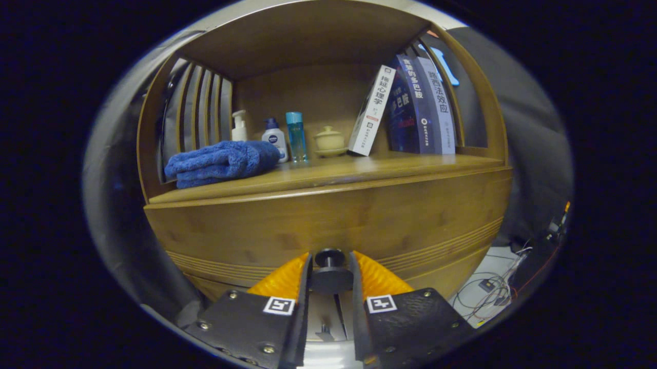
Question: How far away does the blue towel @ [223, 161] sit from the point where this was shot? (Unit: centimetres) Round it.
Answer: 19 centimetres

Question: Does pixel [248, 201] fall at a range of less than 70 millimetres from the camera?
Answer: No

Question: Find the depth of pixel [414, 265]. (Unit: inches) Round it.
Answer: 6 inches

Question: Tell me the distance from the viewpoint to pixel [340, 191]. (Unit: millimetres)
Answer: 132 millimetres

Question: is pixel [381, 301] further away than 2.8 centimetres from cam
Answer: Yes

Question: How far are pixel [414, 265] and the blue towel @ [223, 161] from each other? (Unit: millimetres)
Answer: 277 millimetres

